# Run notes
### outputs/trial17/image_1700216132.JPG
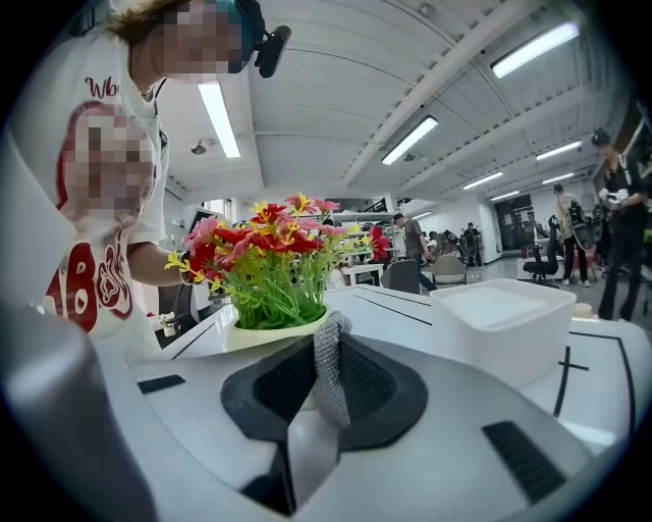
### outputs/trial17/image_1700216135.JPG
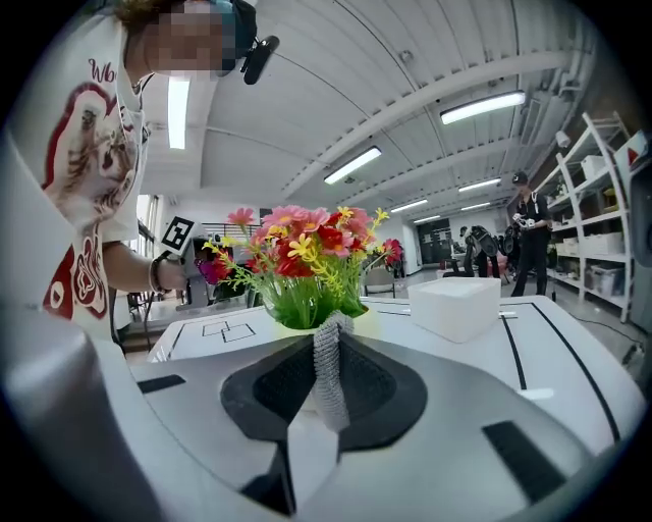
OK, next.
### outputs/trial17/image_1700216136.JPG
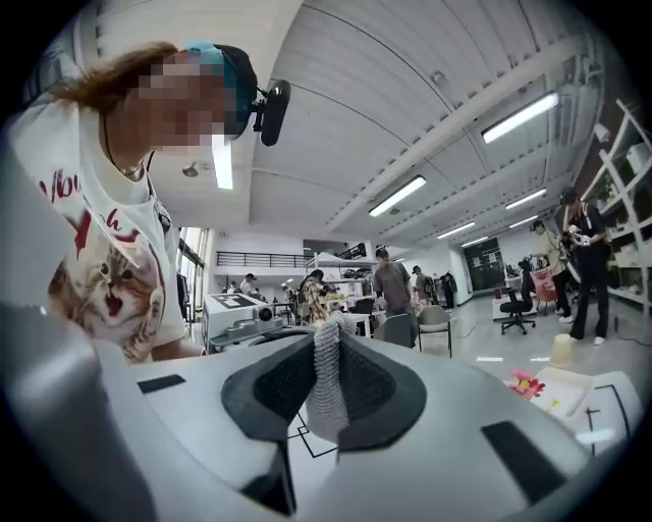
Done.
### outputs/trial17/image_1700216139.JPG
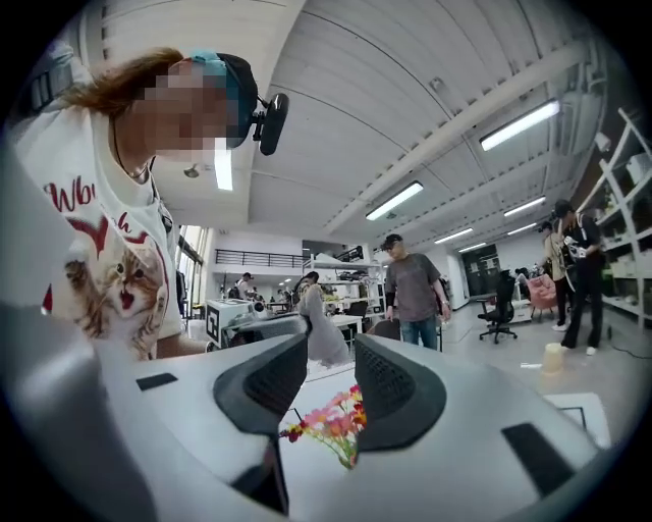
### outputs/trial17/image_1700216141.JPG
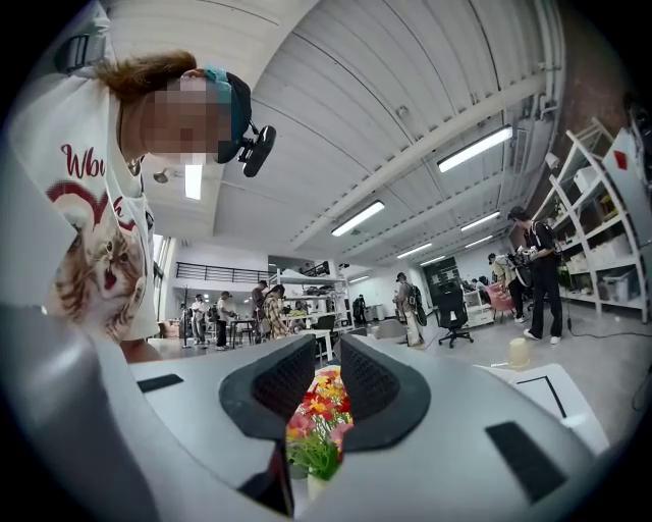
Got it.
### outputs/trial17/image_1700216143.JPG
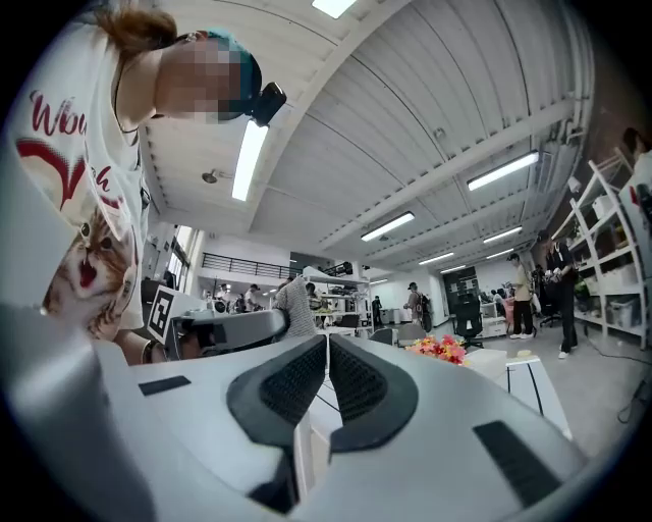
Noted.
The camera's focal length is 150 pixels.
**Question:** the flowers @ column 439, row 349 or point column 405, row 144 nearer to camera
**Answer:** The flowers @ column 439, row 349

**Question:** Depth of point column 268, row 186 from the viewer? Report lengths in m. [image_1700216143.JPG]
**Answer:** 2.08 m

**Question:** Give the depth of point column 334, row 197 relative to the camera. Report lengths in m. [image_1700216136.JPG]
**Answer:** 2.89 m

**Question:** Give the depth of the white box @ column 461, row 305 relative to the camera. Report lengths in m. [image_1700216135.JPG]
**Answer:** 0.16 m

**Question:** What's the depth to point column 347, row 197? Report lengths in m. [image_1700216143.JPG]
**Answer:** 2.60 m

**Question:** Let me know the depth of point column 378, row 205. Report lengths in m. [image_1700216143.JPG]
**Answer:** 2.73 m

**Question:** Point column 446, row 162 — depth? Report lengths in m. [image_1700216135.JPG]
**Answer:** 2.55 m

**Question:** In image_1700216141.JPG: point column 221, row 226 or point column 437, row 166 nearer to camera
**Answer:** Point column 437, row 166

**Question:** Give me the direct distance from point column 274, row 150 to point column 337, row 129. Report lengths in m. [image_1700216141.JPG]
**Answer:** 0.80 m

